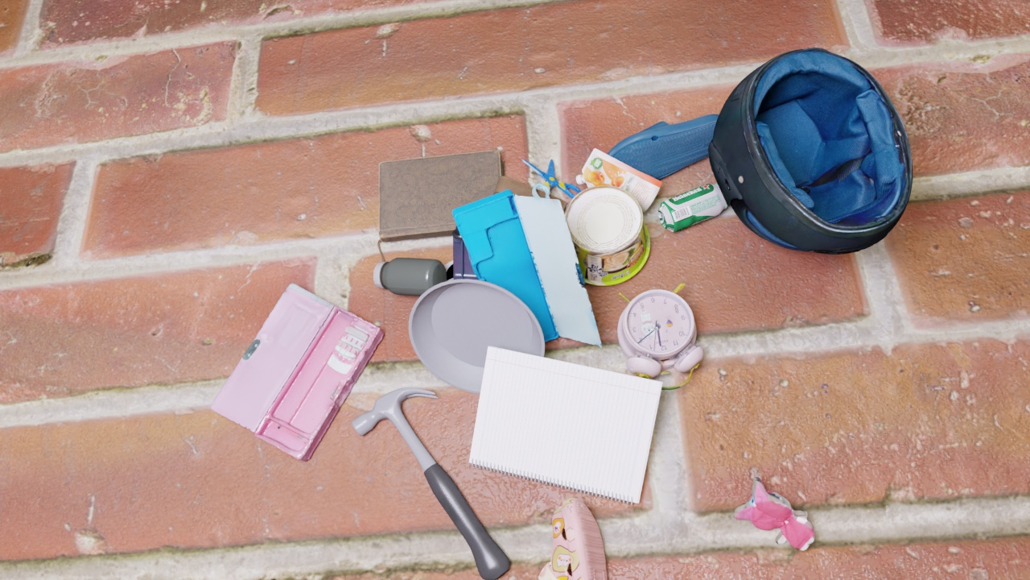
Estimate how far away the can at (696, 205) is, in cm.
116.6
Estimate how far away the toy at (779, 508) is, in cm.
98.3
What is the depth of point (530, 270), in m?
1.022
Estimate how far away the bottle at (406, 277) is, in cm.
116.5
